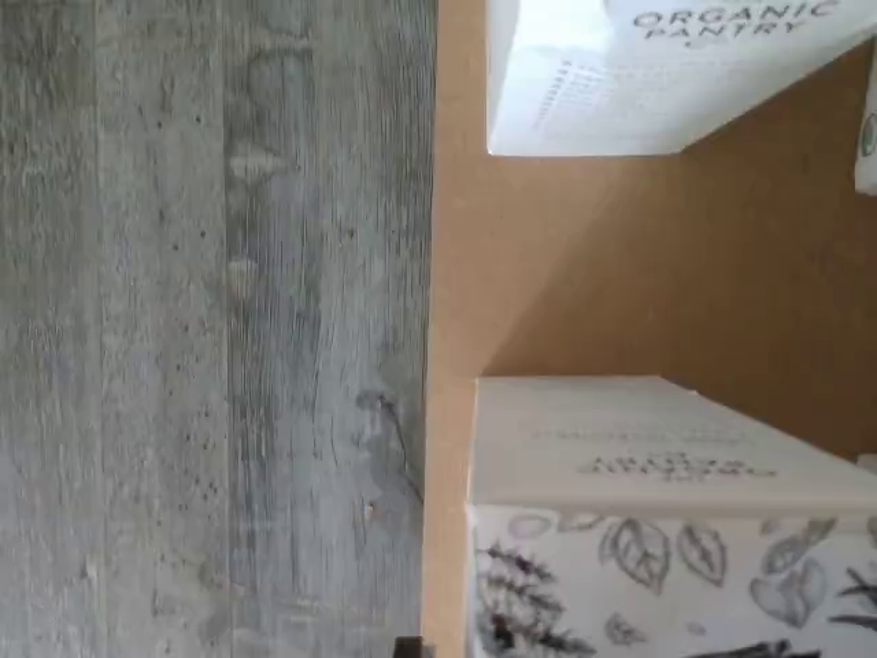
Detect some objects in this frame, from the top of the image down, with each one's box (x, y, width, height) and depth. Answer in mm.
- brown cardboard sheet: [422, 0, 455, 658]; 288 mm
- white printed box: [486, 0, 391, 156]; 168 mm
- white printed box: [467, 377, 410, 281]; 111 mm

